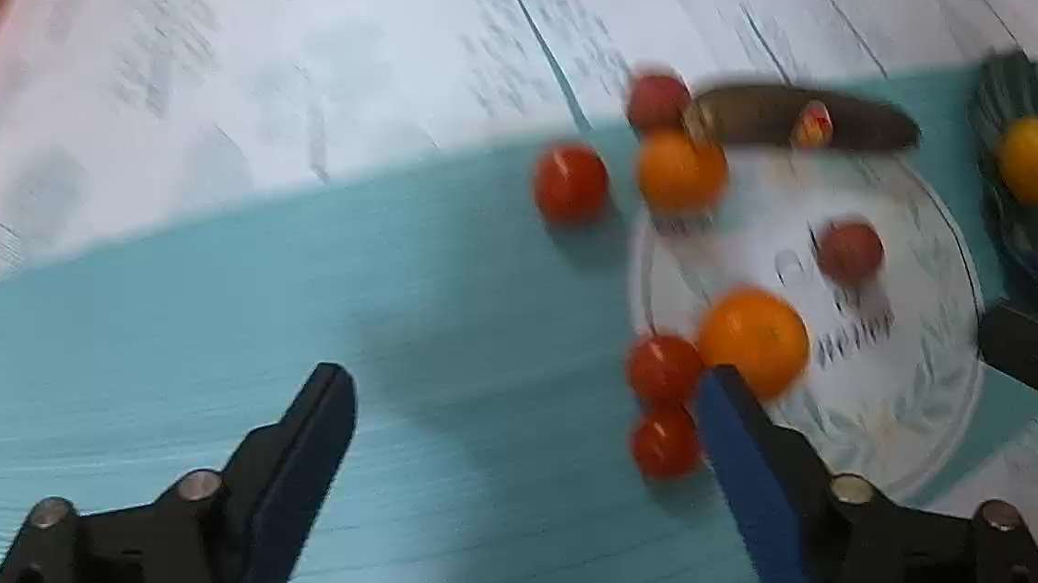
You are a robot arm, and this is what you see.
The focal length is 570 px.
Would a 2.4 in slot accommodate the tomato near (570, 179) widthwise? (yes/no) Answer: yes
